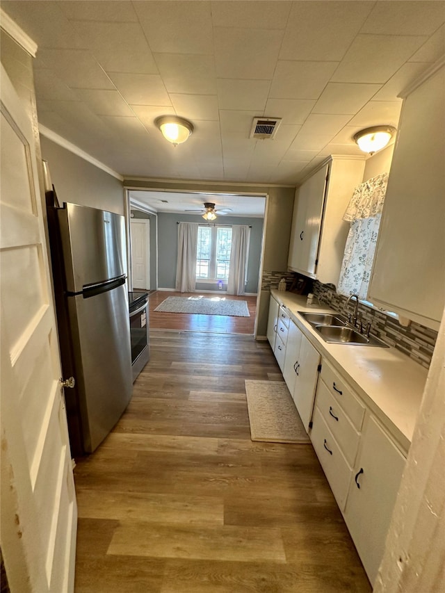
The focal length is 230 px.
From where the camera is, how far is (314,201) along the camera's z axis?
8.44ft

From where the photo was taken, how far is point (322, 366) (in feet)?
5.28

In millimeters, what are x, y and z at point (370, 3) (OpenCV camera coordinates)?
(529, -1048, 824)

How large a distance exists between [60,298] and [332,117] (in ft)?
6.84

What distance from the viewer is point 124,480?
1.51 m

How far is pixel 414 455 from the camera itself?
1.94ft

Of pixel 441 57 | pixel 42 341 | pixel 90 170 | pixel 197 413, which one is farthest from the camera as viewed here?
pixel 90 170

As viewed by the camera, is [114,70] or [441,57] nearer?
[441,57]

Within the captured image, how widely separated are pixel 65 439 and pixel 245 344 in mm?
2766

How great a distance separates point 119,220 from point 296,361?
1.96 meters

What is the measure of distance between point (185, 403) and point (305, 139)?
8.40 feet

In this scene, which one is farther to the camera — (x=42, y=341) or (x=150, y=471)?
(x=150, y=471)

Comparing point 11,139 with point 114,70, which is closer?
point 11,139

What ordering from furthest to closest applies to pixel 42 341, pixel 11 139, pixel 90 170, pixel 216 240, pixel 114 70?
pixel 216 240, pixel 90 170, pixel 114 70, pixel 42 341, pixel 11 139

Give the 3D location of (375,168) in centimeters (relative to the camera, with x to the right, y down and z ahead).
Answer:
(135, -112, 202)

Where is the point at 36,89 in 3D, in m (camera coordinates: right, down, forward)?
(-1.12, -1.24, 1.38)

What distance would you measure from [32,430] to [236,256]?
20.7ft

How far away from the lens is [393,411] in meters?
0.98

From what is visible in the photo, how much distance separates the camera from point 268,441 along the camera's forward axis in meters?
1.85

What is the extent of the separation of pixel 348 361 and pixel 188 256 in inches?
231

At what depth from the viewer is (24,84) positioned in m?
1.08

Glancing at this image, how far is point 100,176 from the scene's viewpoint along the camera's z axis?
272 cm

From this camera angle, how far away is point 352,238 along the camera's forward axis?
7.07ft
